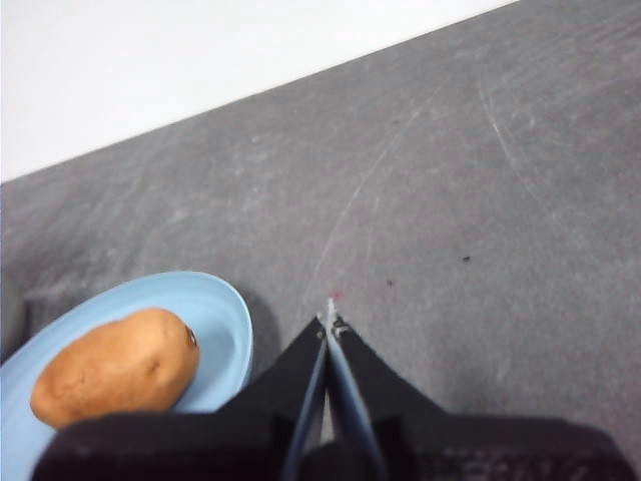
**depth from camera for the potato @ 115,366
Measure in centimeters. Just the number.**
24.2

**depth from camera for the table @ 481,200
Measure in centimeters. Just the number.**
34.1

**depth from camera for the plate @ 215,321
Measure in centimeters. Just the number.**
31.6

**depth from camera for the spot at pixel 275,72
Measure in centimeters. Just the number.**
74.0

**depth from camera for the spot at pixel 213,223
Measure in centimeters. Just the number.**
44.1

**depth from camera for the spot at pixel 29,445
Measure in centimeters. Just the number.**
28.0

